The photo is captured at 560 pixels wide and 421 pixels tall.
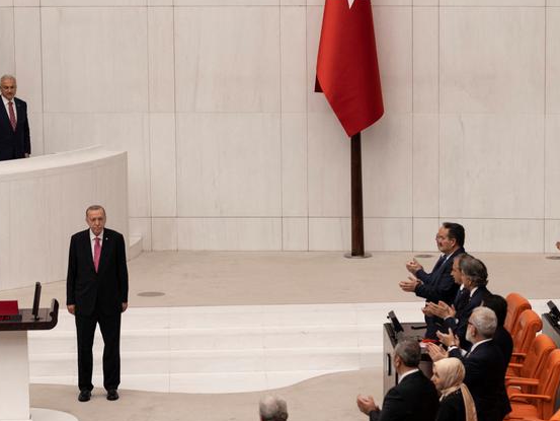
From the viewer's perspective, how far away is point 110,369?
28144 mm

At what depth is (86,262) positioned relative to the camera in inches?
1080

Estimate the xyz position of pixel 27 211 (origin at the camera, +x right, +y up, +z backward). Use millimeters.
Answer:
(-2497, -11, -34214)

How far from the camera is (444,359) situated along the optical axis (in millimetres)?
19155

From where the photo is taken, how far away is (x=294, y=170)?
128ft

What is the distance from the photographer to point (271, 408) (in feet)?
57.0

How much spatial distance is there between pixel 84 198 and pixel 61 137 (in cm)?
320

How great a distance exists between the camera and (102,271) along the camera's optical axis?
27.5 meters

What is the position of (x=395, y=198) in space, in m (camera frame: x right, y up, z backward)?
(1.31, 0.14, -38.96)

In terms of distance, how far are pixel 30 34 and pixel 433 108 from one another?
4564 millimetres

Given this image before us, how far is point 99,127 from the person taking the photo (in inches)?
1529

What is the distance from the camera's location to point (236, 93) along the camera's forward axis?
38732 millimetres

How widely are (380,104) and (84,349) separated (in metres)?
10.4

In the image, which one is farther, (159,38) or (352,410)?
(159,38)

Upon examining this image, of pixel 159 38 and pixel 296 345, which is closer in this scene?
pixel 296 345

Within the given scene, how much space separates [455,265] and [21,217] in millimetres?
11049

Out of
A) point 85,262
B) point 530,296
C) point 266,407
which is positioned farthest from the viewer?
point 530,296

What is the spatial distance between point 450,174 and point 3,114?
5402 mm

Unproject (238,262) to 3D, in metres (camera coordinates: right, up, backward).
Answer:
(-0.46, -0.57, -37.98)

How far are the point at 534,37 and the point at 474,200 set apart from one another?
6.74 ft

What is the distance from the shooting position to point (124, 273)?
27.7 m

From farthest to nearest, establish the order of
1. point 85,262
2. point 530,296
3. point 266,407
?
1. point 530,296
2. point 85,262
3. point 266,407

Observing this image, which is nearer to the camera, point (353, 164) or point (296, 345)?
point (296, 345)
